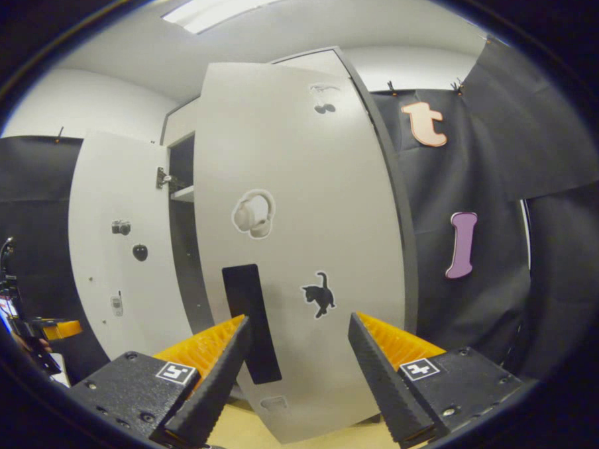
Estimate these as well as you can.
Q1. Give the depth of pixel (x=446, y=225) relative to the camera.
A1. Estimated at 70.4 cm.

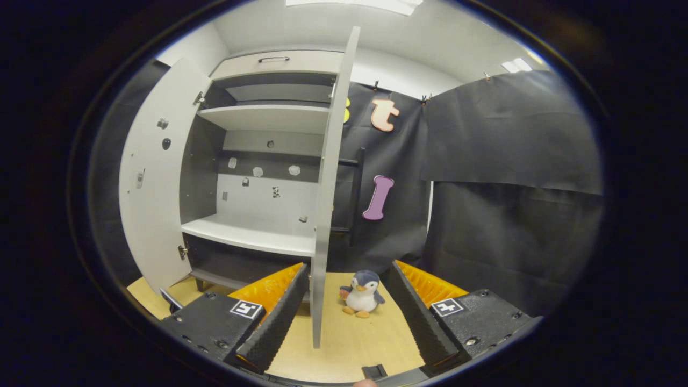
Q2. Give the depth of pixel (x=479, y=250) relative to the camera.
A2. Estimated at 60.3 cm.

